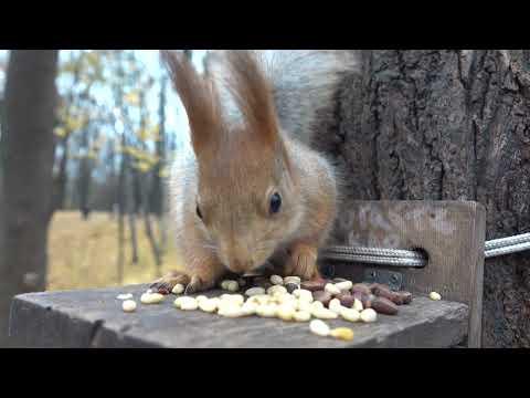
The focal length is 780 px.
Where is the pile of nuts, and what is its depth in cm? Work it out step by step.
Position in the image: (290, 302)
Opposite edges: (118, 297), (410, 302)
Span in the image = sqrt((410 - 118)**2 + (302 - 297)**2) = 292 px
Real span ~ 14.1 cm
Depth = focal length * real span / span in the image = 780 * 14.1 / 292 = 37.7 cm
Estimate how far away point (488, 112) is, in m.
0.45
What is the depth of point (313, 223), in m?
0.46
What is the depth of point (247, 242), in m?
0.40
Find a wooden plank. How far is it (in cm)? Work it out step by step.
Position in the image: (212, 328)
Opposite edges: (13, 318), (464, 332)
Span in the image = sqrt((464 - 13)**2 + (332 - 318)**2) = 451 px
Real span ~ 19.5 cm
Depth = focal length * real span / span in the image = 780 * 19.5 / 451 = 33.7 cm
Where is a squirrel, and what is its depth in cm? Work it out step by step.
Position in the image: (253, 163)
Opposite edges: (213, 286), (277, 50)
Span in the image = sqrt((277 - 213)**2 + (286 - 50)**2) = 245 px
Real span ~ 13.2 cm
Depth = focal length * real span / span in the image = 780 * 13.2 / 245 = 42.0 cm
